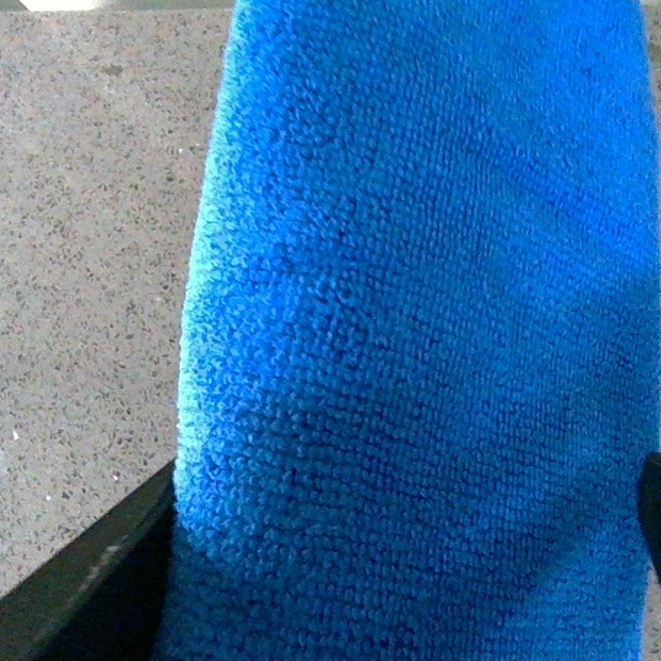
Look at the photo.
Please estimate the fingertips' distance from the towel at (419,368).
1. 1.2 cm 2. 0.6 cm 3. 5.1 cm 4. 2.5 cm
4.
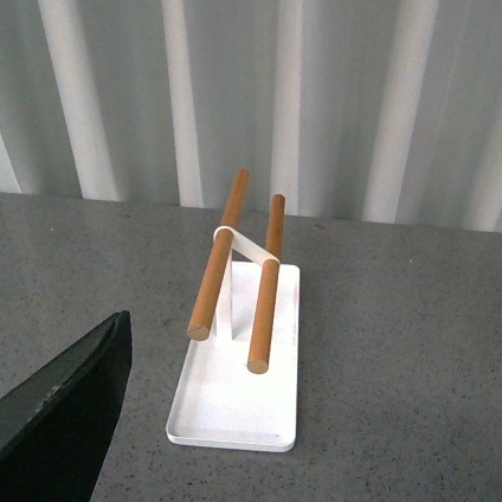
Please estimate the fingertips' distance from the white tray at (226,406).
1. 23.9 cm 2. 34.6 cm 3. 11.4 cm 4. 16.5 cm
2.
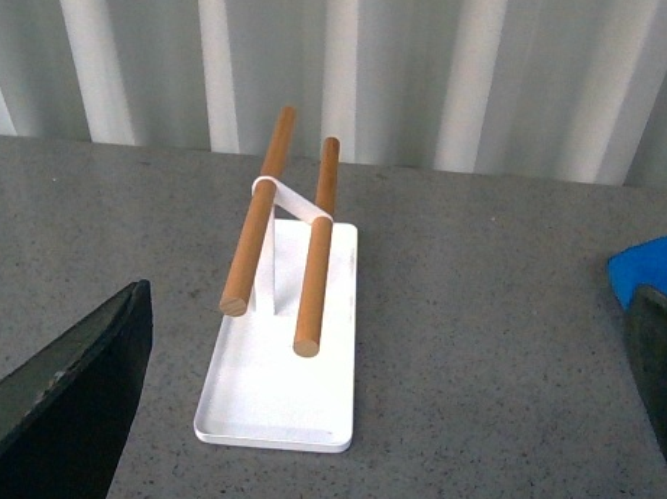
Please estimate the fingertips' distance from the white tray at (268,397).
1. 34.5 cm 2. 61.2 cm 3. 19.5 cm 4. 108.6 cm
1.
